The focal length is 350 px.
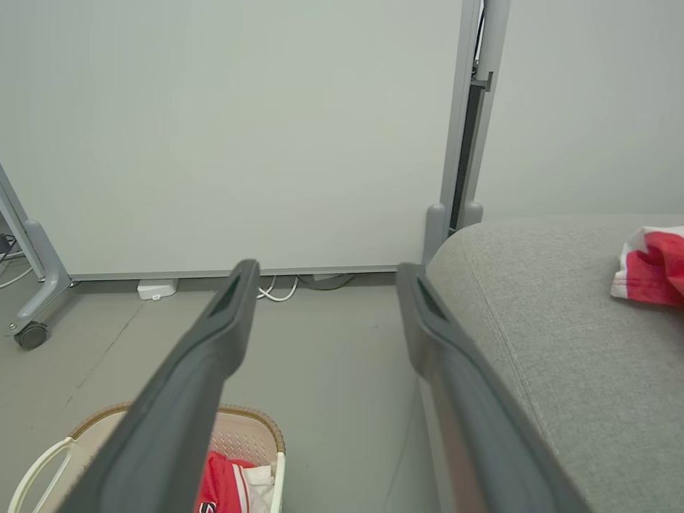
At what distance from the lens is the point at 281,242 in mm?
821

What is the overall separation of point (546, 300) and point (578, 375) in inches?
3.31

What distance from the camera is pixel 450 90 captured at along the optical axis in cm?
64.0

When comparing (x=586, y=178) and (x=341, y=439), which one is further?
(x=586, y=178)

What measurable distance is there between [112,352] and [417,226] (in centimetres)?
74.5

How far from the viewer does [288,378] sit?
684mm

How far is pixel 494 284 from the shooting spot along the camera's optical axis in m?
0.371

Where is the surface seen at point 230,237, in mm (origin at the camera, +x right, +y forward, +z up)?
(-266, 813, 45)

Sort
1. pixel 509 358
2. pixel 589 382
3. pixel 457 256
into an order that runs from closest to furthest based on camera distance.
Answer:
pixel 589 382 < pixel 509 358 < pixel 457 256

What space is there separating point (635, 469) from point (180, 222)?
2.730 ft

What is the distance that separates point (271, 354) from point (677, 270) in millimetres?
657

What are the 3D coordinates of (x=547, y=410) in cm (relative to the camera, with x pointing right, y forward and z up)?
(14.8, 25.1, -11.2)

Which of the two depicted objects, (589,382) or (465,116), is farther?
(465,116)

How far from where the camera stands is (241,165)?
28.20 inches

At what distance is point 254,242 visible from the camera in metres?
0.820

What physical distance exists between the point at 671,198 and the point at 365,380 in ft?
2.532

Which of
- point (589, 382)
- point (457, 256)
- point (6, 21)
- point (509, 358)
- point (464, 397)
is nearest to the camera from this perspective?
point (464, 397)

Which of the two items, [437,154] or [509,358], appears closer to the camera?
[509,358]

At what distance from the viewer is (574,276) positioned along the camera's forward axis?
1.143 feet

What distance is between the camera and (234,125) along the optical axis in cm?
67.2

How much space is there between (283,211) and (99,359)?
51.7 cm

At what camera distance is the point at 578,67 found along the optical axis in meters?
0.610

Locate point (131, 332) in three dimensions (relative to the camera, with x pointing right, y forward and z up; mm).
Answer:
(-499, 798, -180)
